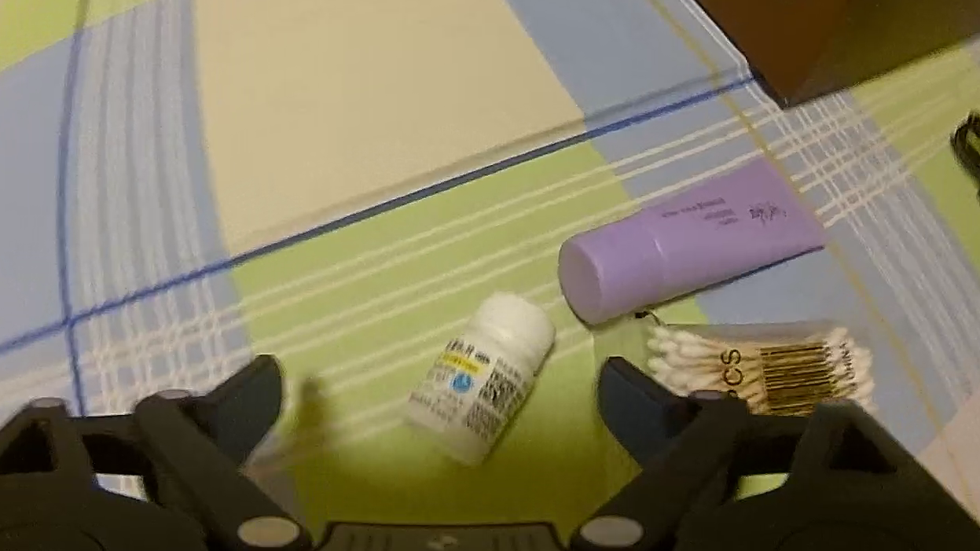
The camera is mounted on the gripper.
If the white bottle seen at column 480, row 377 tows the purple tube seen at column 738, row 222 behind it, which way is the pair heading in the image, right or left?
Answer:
left
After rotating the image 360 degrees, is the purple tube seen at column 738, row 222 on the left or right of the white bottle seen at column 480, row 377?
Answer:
right
